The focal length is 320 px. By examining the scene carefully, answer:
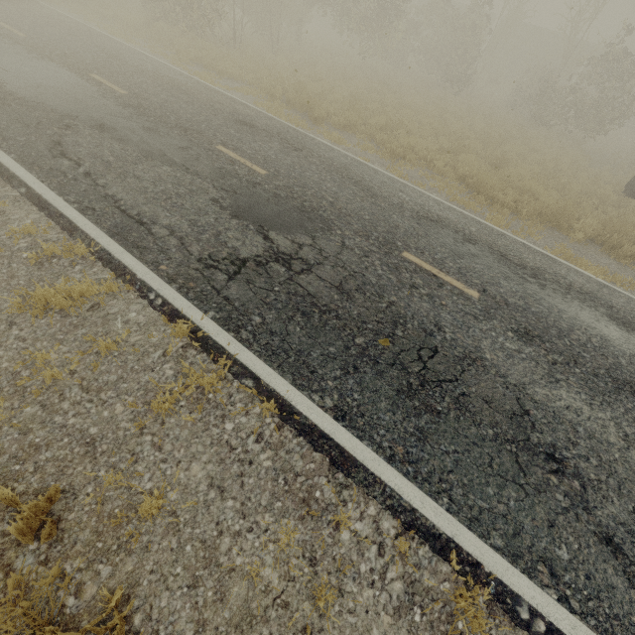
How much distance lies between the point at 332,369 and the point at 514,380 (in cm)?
252

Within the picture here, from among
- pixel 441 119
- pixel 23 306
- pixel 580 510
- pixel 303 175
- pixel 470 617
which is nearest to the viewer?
pixel 470 617

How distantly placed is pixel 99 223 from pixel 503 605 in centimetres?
652

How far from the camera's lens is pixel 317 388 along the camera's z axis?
11.9 ft

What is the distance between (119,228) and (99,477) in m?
3.55

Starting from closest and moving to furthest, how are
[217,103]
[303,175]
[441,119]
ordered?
1. [303,175]
2. [217,103]
3. [441,119]

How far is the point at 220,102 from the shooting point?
32.0 ft

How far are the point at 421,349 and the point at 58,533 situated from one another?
408 centimetres

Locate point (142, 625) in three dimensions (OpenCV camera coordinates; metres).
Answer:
(-1.22, 2.15, 2.22)

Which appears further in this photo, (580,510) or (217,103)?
(217,103)

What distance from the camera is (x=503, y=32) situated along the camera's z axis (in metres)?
21.9

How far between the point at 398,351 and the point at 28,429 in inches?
156

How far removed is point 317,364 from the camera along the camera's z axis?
3.84 m

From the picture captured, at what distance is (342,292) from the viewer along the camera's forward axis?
4.79 metres

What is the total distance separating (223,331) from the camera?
3.90 m

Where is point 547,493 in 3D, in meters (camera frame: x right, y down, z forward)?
(2.41, 1.84, 3.33)

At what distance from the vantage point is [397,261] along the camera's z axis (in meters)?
5.66

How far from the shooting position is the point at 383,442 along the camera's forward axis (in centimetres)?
336

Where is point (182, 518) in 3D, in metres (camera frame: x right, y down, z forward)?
(-1.14, 1.70, 2.68)

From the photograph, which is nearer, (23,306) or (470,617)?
(470,617)

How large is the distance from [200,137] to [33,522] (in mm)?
7705

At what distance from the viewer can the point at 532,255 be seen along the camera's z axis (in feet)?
23.9

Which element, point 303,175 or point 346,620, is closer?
point 346,620
